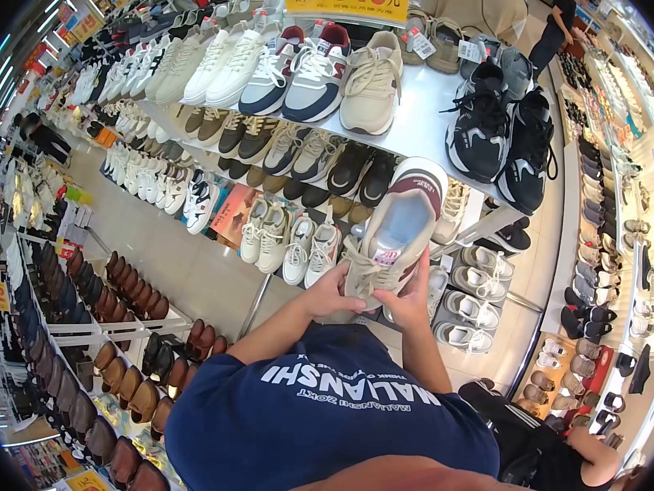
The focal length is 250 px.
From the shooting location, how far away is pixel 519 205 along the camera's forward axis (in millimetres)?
331

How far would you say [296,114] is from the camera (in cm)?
41.1

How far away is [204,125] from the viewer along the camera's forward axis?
0.821m

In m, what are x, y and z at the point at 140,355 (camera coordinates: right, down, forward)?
(-1.047, 0.614, 1.017)

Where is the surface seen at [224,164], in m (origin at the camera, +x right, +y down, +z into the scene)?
(-0.525, -0.413, 1.170)

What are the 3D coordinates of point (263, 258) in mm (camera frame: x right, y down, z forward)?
(-257, 51, 1001)

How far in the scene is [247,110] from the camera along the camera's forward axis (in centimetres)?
41.9

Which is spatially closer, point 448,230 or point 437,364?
point 437,364

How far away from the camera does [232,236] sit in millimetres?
1182

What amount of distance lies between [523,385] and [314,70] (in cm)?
229.5

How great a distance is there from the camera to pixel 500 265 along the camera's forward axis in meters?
0.861

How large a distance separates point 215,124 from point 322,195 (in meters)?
0.549

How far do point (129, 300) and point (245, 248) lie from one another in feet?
4.623

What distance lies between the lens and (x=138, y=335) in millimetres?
1069

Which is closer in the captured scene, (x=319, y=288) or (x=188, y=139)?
(x=319, y=288)

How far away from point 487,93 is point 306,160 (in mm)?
536

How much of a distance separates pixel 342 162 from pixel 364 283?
17.21 inches

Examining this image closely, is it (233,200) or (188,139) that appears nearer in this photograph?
(188,139)

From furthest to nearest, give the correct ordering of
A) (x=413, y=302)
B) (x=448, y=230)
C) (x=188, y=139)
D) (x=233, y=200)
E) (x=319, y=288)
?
(x=233, y=200)
(x=188, y=139)
(x=448, y=230)
(x=319, y=288)
(x=413, y=302)

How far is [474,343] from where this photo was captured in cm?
81.3

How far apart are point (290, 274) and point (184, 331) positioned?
1.130 metres

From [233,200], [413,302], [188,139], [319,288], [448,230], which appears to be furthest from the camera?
[233,200]

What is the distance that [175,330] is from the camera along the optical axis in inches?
57.51
